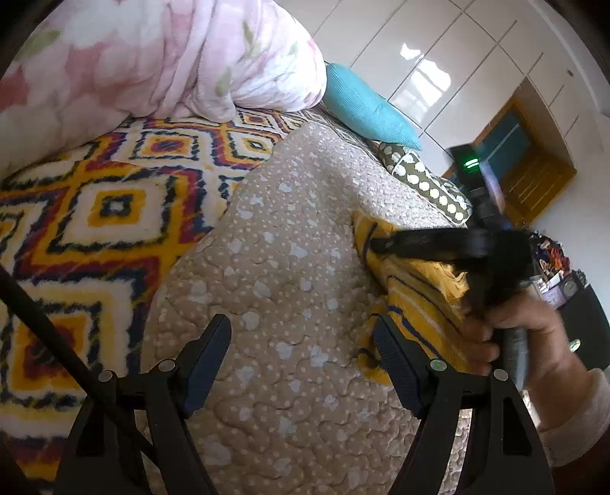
Of the point at column 196, row 198 and the point at column 369, row 78, is the latter farther from the camera? Write 1 for yes and 0 for no.
=> 1
Tell me: the point at column 250, row 85 or the point at column 408, row 385, which is nearer the camera? Use a full sentence.
=> Comparing the point at column 250, row 85 with the point at column 408, row 385, the nearer to the camera is the point at column 408, row 385.
Which is nearer to the camera, would you say: the point at column 379, row 165 or the point at column 423, row 122? Use a full sentence.
=> Of the point at column 379, row 165 and the point at column 423, row 122, the shallower in depth is the point at column 379, row 165.
Depth estimate for the point at column 402, row 357, please. A rough figure will do. Use a full sentence.
=> The estimated depth of the point at column 402, row 357 from the camera is 78 millimeters.
Taking depth into account, what's the distance between the point at column 402, row 357 and the point at column 196, row 198? A rough figure will do. Use a full sentence.
=> The distance of the point at column 402, row 357 from the point at column 196, row 198 is about 195 millimeters.
